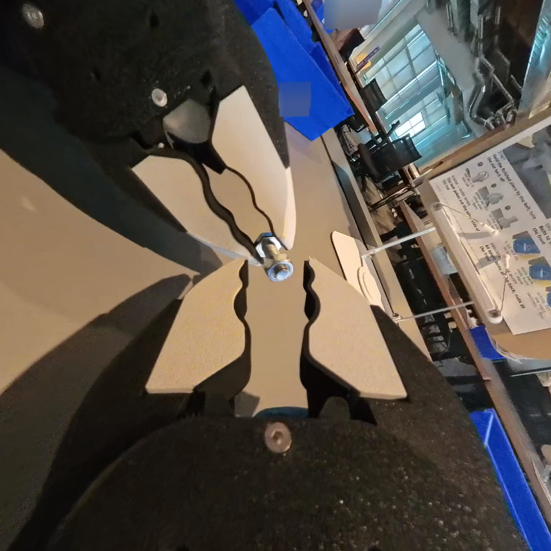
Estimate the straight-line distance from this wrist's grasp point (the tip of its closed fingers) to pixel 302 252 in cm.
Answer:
18.3

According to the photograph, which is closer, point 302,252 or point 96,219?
point 96,219

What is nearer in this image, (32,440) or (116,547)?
(116,547)

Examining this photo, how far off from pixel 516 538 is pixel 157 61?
16.7 centimetres

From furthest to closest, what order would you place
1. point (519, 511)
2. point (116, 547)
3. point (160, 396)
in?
point (519, 511), point (160, 396), point (116, 547)

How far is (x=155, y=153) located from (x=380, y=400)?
13.8 centimetres

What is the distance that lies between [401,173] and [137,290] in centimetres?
468.0

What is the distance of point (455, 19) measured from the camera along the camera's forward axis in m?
4.814

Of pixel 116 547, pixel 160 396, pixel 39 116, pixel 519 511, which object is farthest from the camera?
pixel 519 511

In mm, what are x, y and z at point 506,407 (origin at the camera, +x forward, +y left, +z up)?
(1338, -1334, -763)

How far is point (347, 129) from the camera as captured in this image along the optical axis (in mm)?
4887

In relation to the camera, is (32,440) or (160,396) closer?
(160,396)

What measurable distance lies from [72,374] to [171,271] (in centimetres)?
8.1

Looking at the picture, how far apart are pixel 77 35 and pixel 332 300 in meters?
0.138

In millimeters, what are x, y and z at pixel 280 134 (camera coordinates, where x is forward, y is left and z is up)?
(114, -3, 70)

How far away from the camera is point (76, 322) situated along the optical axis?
4.78 inches

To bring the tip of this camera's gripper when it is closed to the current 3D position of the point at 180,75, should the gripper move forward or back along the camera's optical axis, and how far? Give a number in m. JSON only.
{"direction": "back", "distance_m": 0.050}

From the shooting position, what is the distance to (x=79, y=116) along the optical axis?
0.321 feet

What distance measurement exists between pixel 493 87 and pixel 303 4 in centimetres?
504.3

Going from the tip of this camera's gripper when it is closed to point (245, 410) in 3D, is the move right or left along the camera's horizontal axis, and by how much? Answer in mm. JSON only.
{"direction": "left", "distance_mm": 23}

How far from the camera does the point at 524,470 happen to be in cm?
125.9

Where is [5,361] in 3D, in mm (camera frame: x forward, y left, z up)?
(99, 116, -37)

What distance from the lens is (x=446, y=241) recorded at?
0.397 metres

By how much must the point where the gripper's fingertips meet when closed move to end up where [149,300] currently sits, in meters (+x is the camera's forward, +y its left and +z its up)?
(0.007, 0.083, -0.025)

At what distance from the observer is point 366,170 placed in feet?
11.120

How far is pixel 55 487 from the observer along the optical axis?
4.5cm

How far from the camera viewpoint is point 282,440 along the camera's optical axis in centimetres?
5.2
